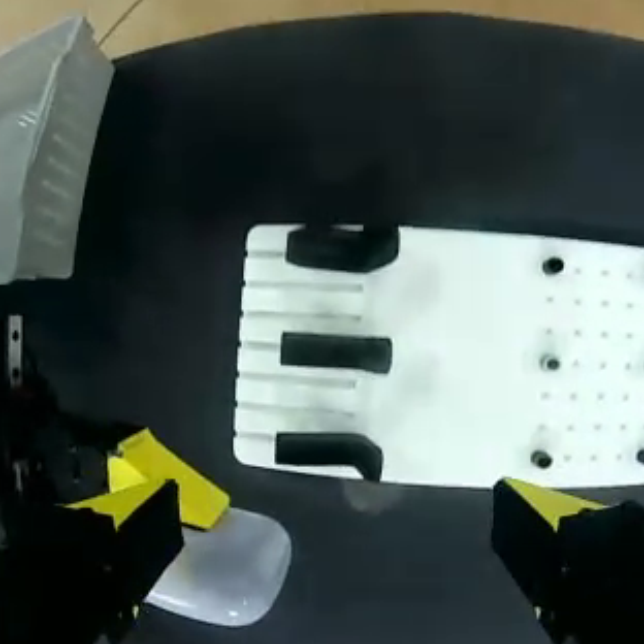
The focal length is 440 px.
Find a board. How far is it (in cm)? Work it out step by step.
Position in the image: (463, 370)
Endpoints: (448, 485), (464, 229)
Size in pixels = sqrt((464 - 448)**2 + (485 - 229)**2) = 256 px
True size ~ 16.1 cm
Depth = focal length * true size / size in pixels = 440 * 16.1 / 256 = 27.7 cm
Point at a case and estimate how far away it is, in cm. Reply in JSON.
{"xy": [230, 572], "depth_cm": 10.6}
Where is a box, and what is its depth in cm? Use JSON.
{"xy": [1, 162], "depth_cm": 34.0}
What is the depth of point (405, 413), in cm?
26.4
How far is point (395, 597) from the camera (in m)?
0.266
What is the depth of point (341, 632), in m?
0.269
